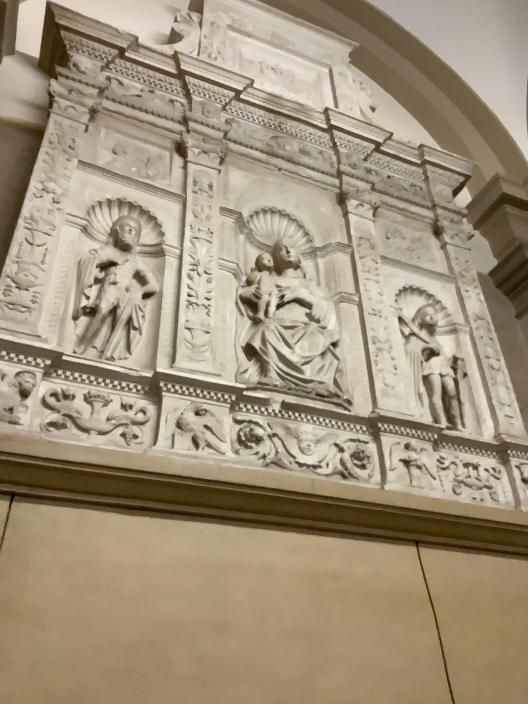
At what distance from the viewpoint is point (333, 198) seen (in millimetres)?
2910

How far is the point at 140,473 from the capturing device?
156 centimetres

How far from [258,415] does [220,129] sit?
152cm

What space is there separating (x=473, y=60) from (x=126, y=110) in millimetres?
2505

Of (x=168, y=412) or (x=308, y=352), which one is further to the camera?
(x=308, y=352)

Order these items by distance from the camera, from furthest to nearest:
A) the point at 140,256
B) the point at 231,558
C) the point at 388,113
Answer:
the point at 388,113 > the point at 140,256 > the point at 231,558

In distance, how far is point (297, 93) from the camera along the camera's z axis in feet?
10.6

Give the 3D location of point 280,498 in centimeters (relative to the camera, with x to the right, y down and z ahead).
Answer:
(4, 42, 169)

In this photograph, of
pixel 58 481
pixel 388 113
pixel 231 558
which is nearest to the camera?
pixel 58 481

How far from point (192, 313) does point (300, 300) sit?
49 cm

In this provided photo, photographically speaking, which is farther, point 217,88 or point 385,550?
point 217,88

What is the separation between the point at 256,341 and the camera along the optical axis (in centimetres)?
218

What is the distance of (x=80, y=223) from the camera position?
215 centimetres

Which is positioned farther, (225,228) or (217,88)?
(217,88)

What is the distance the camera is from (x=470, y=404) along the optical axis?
97.5 inches

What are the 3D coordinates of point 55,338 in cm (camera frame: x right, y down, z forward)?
(-66, -4, 188)

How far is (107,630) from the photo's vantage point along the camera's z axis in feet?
4.56

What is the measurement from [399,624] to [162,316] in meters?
1.23

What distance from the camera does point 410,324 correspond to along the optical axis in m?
2.59

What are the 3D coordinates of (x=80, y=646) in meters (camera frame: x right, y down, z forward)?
(-0.42, 0.67, 1.35)

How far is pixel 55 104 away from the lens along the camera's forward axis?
2.37 metres

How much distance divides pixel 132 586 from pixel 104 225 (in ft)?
4.29

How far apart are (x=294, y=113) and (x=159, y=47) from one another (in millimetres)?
725
